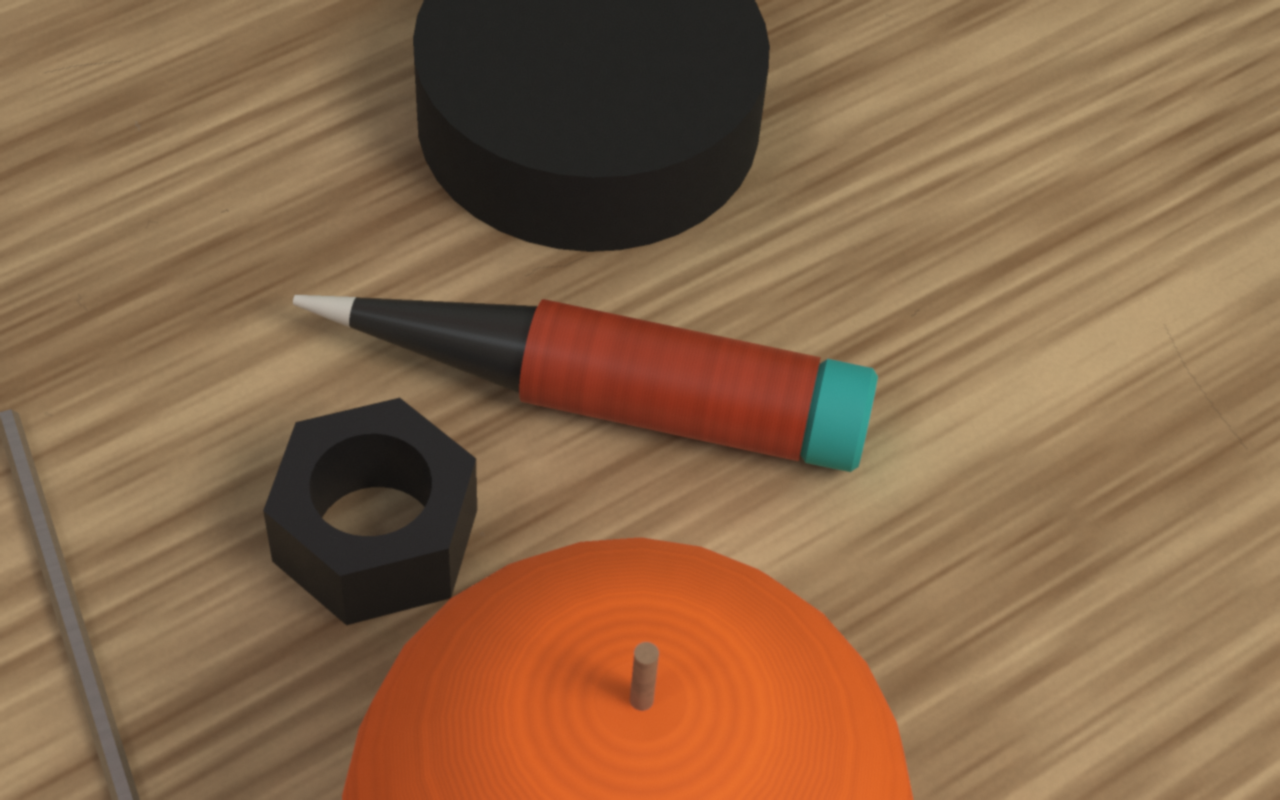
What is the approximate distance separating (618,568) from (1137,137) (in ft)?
0.513

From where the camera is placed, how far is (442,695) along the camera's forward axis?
0.759ft

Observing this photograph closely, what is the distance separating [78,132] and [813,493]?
132mm

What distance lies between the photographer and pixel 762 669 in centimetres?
23.0

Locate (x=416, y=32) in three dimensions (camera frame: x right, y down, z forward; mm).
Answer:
(-35, -57, 338)

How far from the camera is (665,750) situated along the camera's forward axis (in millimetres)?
223

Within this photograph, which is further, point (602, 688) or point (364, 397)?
point (364, 397)

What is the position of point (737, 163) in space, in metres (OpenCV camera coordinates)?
(0.015, -0.037, 0.339)

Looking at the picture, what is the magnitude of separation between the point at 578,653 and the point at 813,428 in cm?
8.5

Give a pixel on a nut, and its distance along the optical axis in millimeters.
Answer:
(357, 464), 305 millimeters

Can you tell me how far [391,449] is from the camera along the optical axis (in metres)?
0.302

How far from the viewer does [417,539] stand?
0.290 metres

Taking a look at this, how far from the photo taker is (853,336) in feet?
1.083

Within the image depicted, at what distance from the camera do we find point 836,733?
231 mm

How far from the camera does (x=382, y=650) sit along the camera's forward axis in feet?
0.969

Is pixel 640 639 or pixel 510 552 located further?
pixel 510 552

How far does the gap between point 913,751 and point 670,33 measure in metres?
0.120

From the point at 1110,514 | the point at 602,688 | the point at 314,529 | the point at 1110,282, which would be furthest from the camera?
the point at 1110,282
